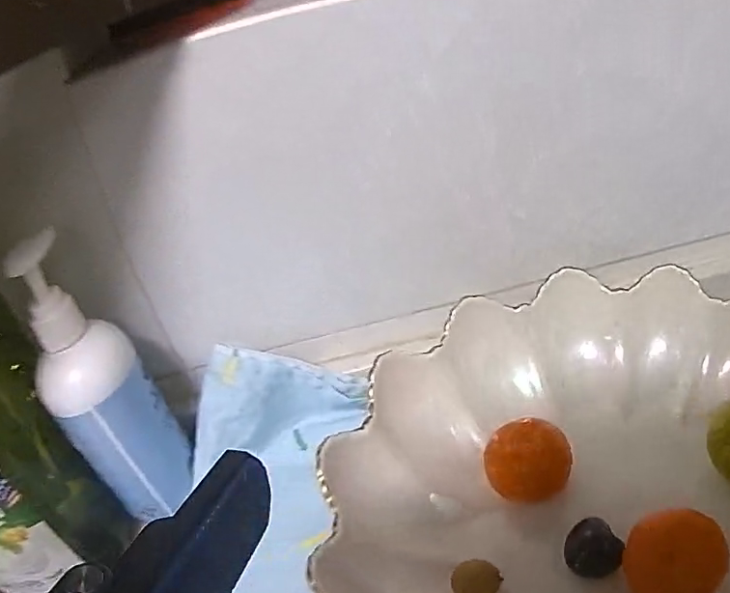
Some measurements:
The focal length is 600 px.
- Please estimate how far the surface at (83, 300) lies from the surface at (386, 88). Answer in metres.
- 0.211 m
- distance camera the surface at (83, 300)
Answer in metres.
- Roughly 0.326 m.
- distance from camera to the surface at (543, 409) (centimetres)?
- Roughly 32.2 cm.
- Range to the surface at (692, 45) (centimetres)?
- It's roughly 27.1 cm from the lens.
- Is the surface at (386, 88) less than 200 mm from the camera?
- no
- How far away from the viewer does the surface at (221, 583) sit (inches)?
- The camera is 3.7 in from the surface at (221, 583).
